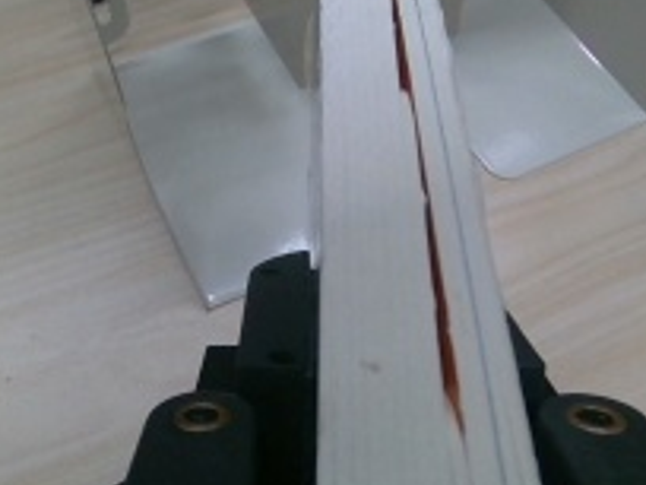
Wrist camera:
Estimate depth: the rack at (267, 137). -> 30.7 centimeters
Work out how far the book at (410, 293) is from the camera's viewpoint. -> 8.0 centimeters
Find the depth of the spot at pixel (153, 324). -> 26.1 centimeters
